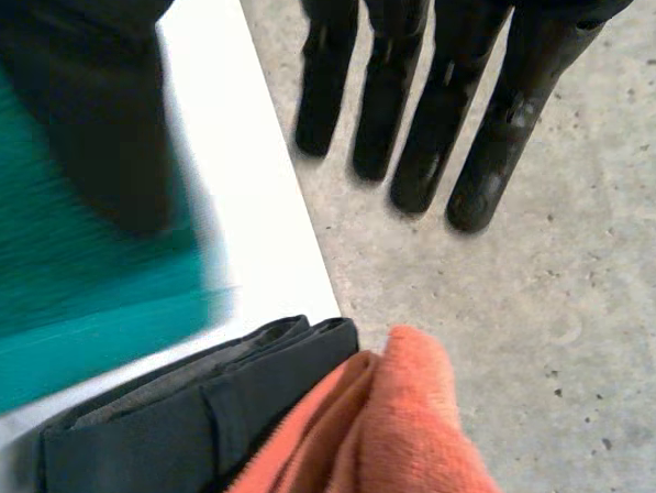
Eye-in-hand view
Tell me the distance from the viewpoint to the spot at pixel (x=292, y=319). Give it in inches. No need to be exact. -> 11 in
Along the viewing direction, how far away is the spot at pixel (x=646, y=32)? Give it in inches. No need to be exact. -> 16 in
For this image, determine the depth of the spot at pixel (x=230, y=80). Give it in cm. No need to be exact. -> 38 cm
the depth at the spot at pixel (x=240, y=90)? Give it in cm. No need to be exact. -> 40 cm
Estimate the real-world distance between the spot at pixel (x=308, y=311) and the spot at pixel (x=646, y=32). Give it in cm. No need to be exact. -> 41 cm
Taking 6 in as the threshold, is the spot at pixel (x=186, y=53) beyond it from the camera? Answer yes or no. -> yes
